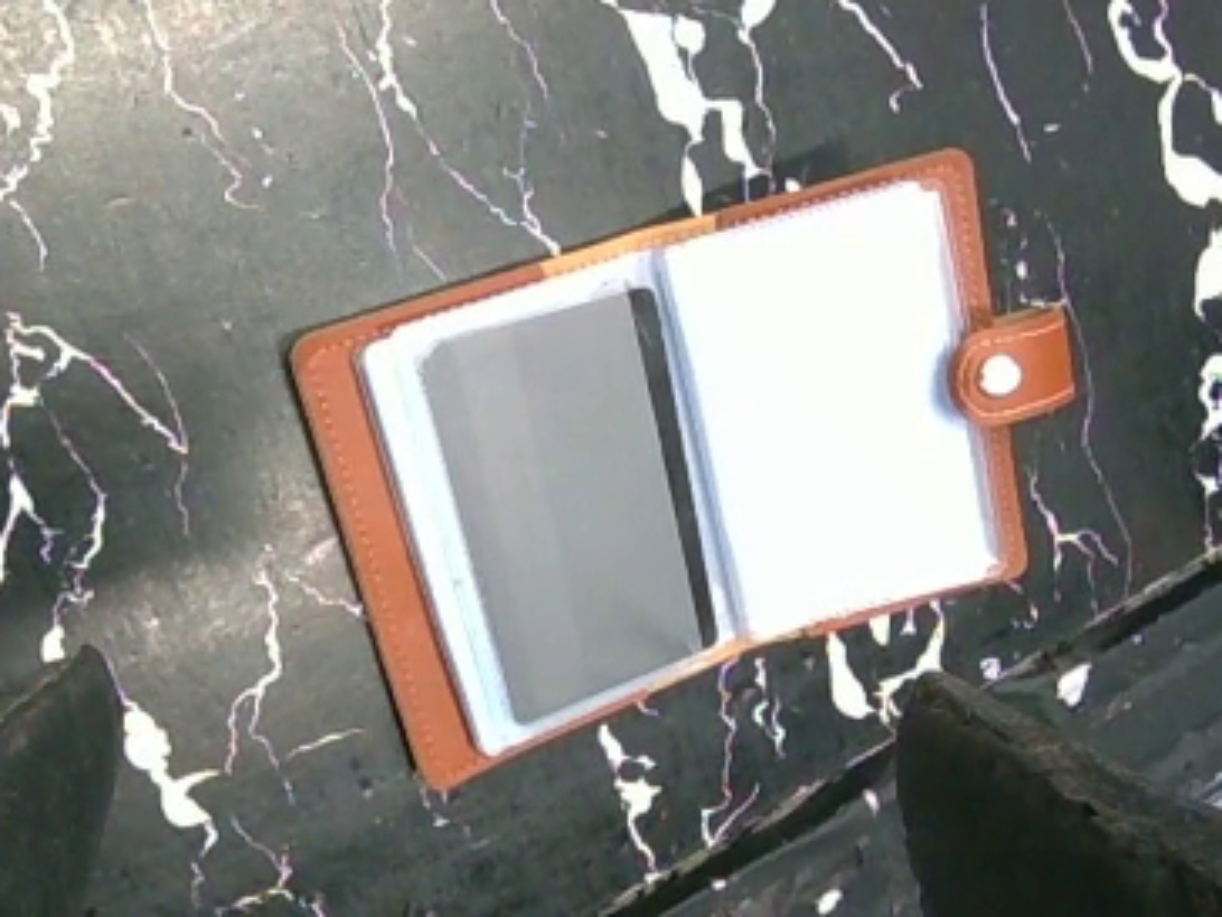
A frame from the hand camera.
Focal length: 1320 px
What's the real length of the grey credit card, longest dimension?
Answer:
Approx. 84 millimeters
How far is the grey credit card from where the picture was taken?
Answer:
Approx. 282 millimeters
